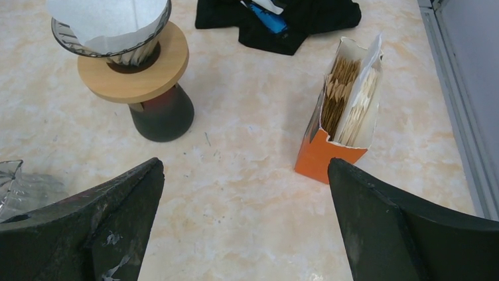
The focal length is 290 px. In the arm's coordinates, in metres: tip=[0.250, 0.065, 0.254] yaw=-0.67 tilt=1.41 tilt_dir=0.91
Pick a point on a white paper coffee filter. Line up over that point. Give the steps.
White paper coffee filter: at (107, 0)
Going straight down, the gripper lands at: (249, 241)
Error right in the image ≈ -0.145 m
Error up in the image ≈ 0.195 m
Image right, in the arm's axes = (cos(yaw), sin(yaw)) = (cos(-0.67), sin(-0.67)) = (0.784, -0.621)
Image up, in the arm's axes = (-sin(yaw), cos(yaw)) = (0.621, 0.784)
Move = error right × image right + error up × image up = -0.145 × (0.784, -0.621) + 0.195 × (0.621, 0.784) = (0.007, 0.243) m
Goal = tip + move = (0.250, 0.065) + (0.007, 0.243) = (0.257, 0.308) m
Length of the move = √(0.007² + 0.243²) = 0.243 m
Lined up to begin with (within 0.02 m)? 0.243 ≥ 0.02, so no
